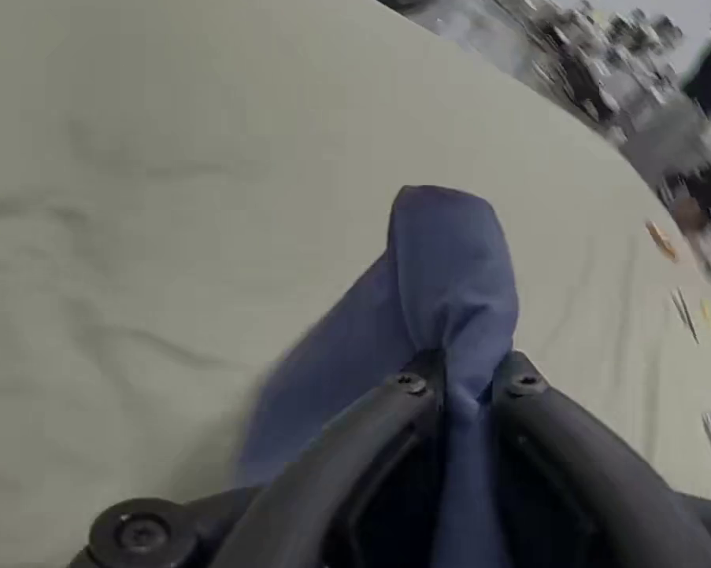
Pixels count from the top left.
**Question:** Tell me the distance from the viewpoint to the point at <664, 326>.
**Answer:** 58.4 centimetres.

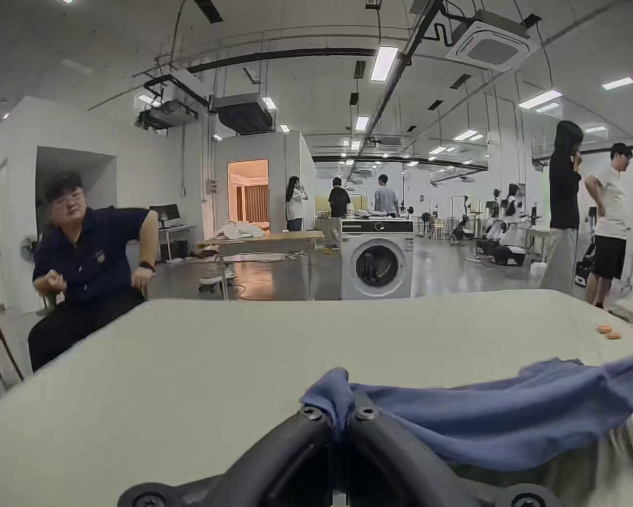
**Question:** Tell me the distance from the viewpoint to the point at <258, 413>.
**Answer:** 41.9 centimetres.

